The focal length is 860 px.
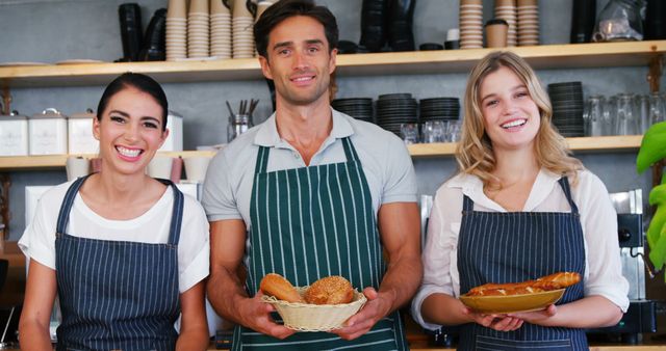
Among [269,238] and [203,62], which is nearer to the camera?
[269,238]

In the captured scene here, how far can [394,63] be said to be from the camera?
3.79 meters

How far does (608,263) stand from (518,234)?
226 mm

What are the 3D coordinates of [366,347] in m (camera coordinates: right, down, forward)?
(0.08, 0.43, 2.15)

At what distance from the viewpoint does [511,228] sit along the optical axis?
2.19 meters

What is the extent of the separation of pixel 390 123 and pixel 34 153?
160cm

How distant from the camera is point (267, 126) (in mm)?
2287

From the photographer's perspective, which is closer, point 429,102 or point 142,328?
point 142,328

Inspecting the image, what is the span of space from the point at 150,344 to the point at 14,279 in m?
1.81

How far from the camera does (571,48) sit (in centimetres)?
366

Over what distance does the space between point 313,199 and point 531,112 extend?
59 centimetres

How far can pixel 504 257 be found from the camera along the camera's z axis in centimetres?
219

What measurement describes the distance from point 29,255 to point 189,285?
1.31 feet

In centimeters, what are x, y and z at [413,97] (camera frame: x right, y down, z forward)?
(39, -38, 417)

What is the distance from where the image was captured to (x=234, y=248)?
2217 millimetres

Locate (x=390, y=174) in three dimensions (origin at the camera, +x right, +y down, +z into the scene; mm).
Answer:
(149, -1, 2229)

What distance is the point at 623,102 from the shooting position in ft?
12.1

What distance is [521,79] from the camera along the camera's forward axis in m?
2.19

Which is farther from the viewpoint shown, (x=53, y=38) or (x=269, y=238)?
(x=53, y=38)

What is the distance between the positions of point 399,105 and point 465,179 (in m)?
1.54

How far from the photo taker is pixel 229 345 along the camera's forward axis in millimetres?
3312
